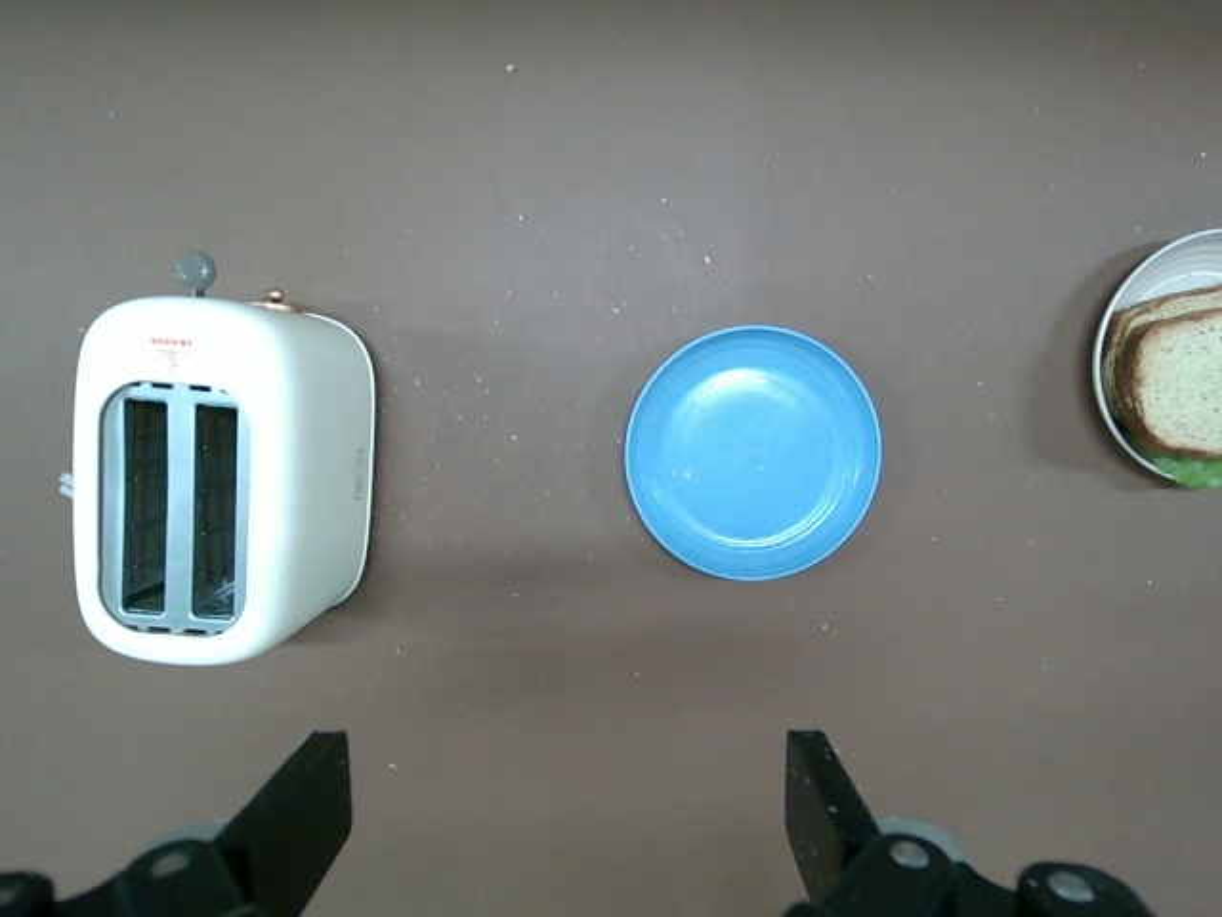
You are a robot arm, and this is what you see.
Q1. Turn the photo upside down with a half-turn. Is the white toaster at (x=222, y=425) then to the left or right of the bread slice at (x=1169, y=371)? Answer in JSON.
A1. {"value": "right"}

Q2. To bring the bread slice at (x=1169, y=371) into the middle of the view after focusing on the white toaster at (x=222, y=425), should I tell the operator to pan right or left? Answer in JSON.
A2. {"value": "right"}

